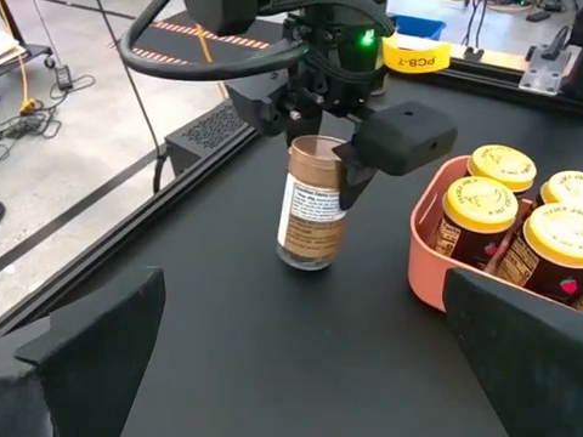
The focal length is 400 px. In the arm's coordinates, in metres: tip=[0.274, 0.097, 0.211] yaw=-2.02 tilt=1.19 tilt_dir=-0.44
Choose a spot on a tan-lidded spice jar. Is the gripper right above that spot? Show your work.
Tan-lidded spice jar: pixel (312, 219)
Spot straight below the gripper: below the image
Gap right in the image ~ 0.025 m
Gap up in the image ~ 0.183 m
Image right, in the arm's axes = (cos(yaw), sin(yaw)) = (cos(-2.02), sin(-2.02)) = (-0.434, -0.901)
Image up, in the arm's axes = (-sin(yaw), cos(yaw)) = (0.901, -0.434)
Move = gap right * image right + gap up * image up = 0.025 * (-0.434, -0.901) + 0.183 * (0.901, -0.434) = (0.154, -0.102) m
Target = tip + move = (0.274, 0.097) + (0.154, -0.102) = (0.428, -0.005) m
Distance to move = sqrt(0.154**2 + (-0.102)**2) = 0.185 m
Lined up (within 0.02 m)? 0.185 >= 0.02, so no
